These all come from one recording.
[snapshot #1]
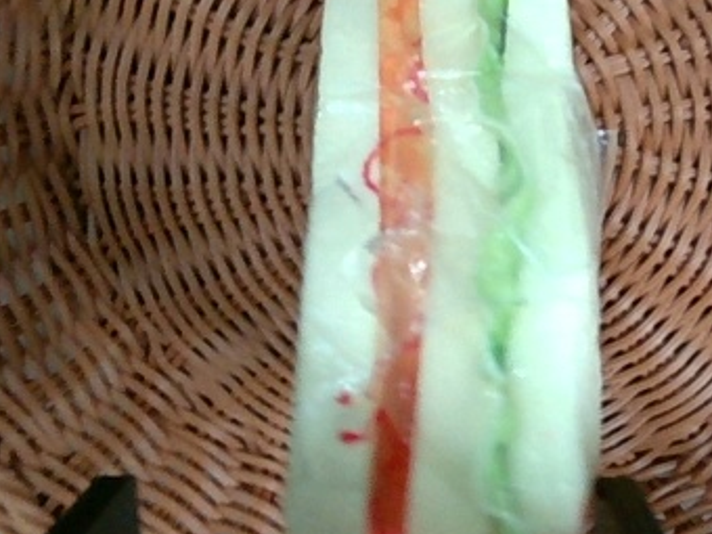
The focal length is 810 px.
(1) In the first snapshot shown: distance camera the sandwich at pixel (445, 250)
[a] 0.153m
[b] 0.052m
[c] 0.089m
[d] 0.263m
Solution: [a] 0.153m
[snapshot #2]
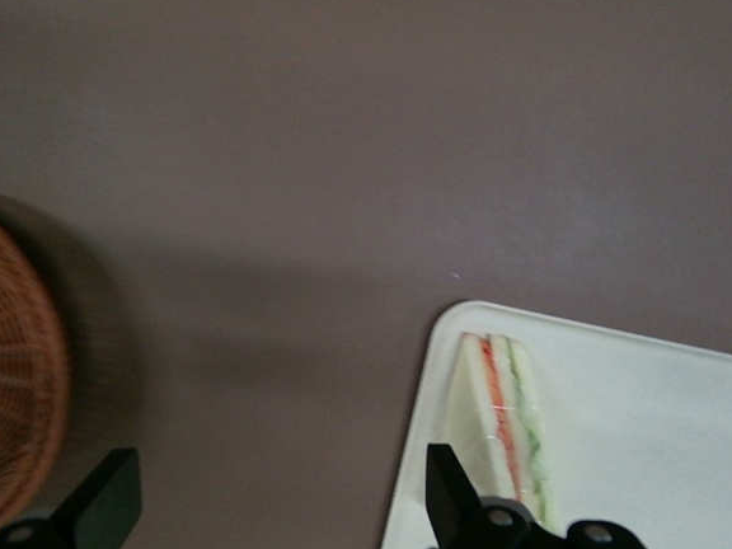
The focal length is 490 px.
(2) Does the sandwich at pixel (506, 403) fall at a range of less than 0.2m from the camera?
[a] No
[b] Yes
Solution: [a] No
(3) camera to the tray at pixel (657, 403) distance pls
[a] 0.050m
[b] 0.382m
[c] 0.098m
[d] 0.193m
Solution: [b] 0.382m
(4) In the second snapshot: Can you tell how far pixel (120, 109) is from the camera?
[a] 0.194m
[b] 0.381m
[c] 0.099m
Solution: [b] 0.381m
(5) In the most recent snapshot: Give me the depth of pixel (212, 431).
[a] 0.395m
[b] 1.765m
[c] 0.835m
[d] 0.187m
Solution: [a] 0.395m
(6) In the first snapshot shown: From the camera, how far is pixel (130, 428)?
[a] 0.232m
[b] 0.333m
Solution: [a] 0.232m
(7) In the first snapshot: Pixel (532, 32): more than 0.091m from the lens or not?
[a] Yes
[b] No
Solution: [a] Yes
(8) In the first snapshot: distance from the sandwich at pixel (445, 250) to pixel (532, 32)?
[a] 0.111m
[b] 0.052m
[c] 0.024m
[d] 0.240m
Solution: [b] 0.052m
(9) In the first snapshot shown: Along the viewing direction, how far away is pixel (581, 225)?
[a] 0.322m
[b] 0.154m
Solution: [b] 0.154m
